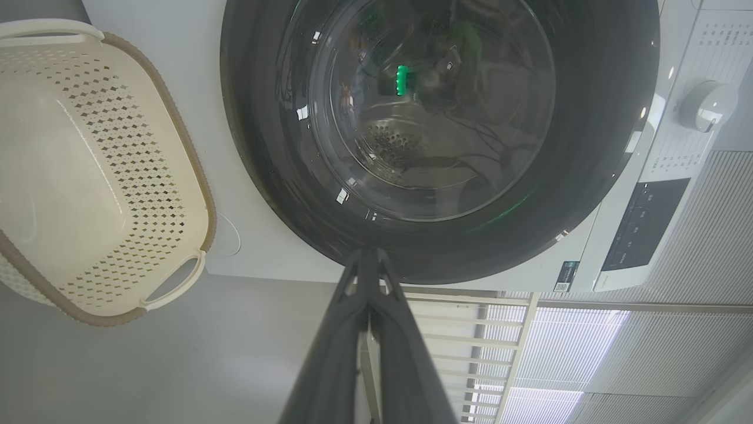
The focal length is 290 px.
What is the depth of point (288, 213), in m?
0.39
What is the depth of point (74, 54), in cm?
27.9
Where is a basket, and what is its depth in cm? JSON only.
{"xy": [108, 208], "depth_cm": 40.4}
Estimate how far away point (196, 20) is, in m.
0.33
